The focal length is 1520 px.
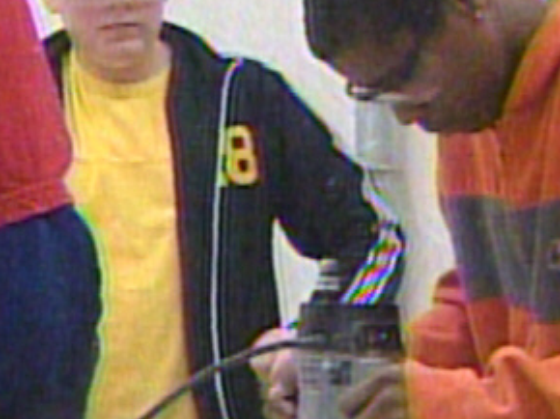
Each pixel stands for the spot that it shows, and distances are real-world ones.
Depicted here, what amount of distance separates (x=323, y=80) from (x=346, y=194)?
166 millimetres

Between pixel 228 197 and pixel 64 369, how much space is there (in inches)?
33.2

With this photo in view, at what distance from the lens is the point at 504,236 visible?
3.69ft

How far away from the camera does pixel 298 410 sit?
3.76 ft

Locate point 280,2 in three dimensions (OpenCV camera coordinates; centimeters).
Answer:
(0, -34, 247)

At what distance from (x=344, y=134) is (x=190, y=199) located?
1.53ft

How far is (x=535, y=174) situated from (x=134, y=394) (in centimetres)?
52

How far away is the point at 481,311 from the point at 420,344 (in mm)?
56

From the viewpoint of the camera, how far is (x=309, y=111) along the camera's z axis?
5.42ft

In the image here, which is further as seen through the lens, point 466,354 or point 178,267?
point 178,267

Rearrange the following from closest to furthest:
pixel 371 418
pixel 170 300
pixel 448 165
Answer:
1. pixel 371 418
2. pixel 448 165
3. pixel 170 300

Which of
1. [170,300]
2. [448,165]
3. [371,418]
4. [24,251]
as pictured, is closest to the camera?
[24,251]

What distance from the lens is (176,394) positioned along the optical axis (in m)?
1.43

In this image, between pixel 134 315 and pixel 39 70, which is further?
pixel 134 315

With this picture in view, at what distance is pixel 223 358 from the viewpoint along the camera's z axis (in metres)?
1.44

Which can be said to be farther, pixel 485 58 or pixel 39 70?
pixel 485 58

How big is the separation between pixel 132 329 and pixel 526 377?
58 cm

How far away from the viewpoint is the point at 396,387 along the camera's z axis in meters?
1.01

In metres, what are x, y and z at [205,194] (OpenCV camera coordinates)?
(-0.07, -0.02, 1.51)

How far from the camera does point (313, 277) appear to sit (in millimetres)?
1427

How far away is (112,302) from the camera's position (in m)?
1.37

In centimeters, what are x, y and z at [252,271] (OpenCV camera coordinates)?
(-3, 6, 153)

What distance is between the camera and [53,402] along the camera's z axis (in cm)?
70
